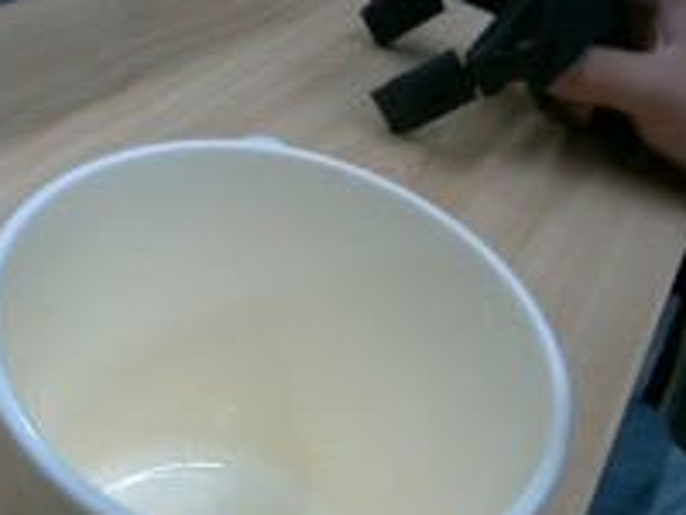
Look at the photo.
Say the depth of the spot at (x=330, y=132). Answer in cm. Roughly is fine. Spell it out. thirty-four centimetres
Range to the spot at (x=327, y=87), in cm? Roughly is fine. Spell it out. thirty-eight centimetres
Estimate the distance from the camera to the spot at (x=94, y=56). Answer in cm. Roughly is fine. Spell it out. thirty-three centimetres
Give an estimate of the distance between the spot at (x=330, y=132) and the spot at (x=234, y=204). Answer in cm. Roughly is fine. Spell it out. twenty-two centimetres
which one is more distant the spot at (x=234, y=204) or the spot at (x=581, y=286) the spot at (x=581, y=286)
